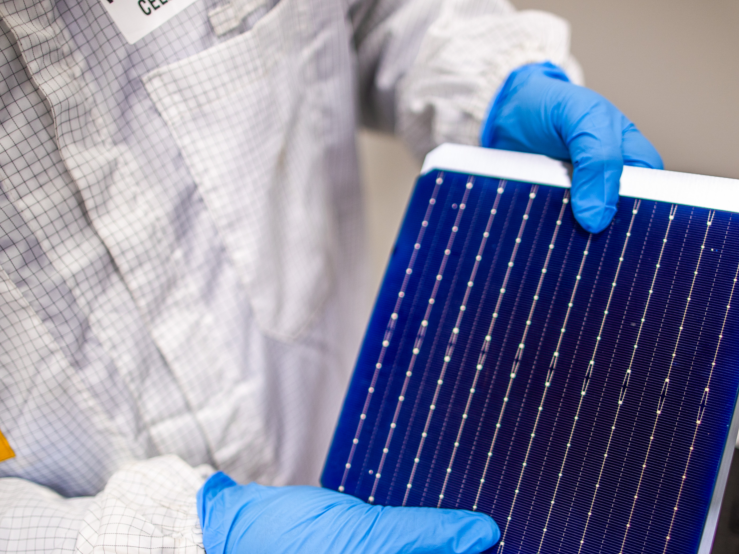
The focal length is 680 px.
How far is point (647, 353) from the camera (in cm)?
30.3
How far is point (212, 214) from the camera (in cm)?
37.8
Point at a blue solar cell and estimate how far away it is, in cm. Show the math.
Location: (556, 375)
Edges: (365, 336), (732, 411)
Apparent size = √((732 − 365)² + (411 − 336)²) = 375 px
True size ≈ 17.4 cm
Depth = focal length × true size ÷ apparent size = 680 × 17.4 ÷ 375 = 31.6 cm
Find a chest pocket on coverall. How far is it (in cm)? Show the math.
Location: (258, 158)
Edges: (237, 36), (292, 338)
Apparent size = √((292 − 237)² + (338 − 36)²) = 307 px
True size ≈ 17.9 cm
Depth = focal length × true size ÷ apparent size = 680 × 17.9 ÷ 307 = 39.6 cm
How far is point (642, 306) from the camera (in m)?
0.308
